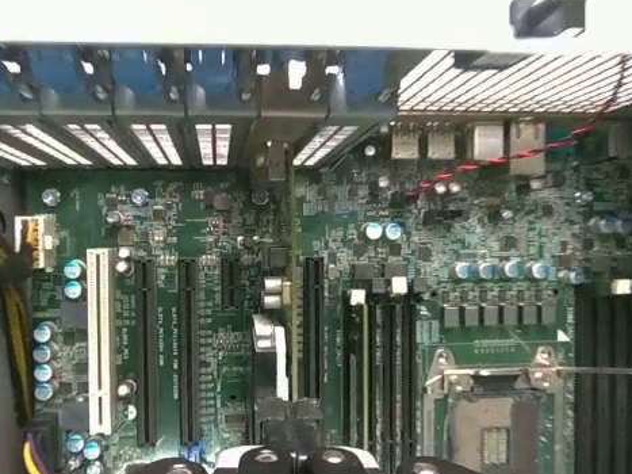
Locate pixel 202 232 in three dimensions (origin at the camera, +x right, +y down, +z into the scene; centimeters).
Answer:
(-5.6, -0.2, 25.8)

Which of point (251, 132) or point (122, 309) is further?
point (122, 309)

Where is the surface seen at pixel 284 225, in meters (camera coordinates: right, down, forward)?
(-0.015, -0.005, 0.257)

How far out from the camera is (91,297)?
0.776ft

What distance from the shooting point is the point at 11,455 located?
0.753ft

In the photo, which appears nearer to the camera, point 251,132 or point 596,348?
point 251,132

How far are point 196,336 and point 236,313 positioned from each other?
0.022 meters

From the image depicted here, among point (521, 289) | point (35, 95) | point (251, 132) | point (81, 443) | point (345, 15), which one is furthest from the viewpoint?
point (521, 289)

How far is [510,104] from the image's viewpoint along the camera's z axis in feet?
0.751

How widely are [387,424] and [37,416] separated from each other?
0.171m

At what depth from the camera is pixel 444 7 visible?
0.397ft

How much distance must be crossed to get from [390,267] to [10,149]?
0.583ft

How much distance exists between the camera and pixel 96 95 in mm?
145

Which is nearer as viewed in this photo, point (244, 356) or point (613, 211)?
point (244, 356)

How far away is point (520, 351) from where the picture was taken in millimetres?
285

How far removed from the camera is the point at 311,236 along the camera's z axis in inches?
10.53

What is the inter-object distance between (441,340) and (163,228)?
151 millimetres

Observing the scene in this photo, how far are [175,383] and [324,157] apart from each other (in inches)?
5.09

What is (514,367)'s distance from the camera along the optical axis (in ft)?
0.922

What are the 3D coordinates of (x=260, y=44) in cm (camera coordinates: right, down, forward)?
(-1.2, -4.1, 11.4)

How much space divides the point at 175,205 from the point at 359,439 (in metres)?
0.148

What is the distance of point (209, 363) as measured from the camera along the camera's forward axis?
10.10 inches

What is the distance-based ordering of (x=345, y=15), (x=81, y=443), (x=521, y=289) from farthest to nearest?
(x=521, y=289) > (x=81, y=443) > (x=345, y=15)
